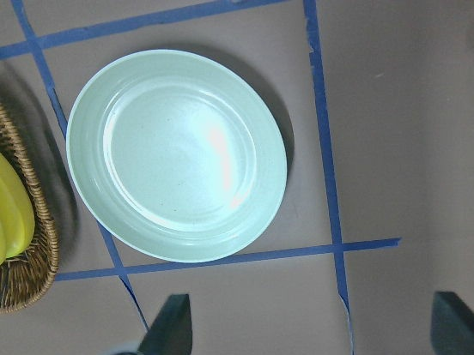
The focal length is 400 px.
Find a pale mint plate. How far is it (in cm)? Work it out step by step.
Position in the image: (176, 154)
Edges: (95, 75), (257, 236)
Size in pixels = √((257 - 95)² + (236 - 75)²) = 228 px
True size ≈ 19.5 cm
Distance = focal length × true size / size in pixels = 400 × 19.5 / 228 = 34.2 cm
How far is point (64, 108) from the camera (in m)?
0.366
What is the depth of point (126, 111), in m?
0.354
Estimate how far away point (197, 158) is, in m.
0.370
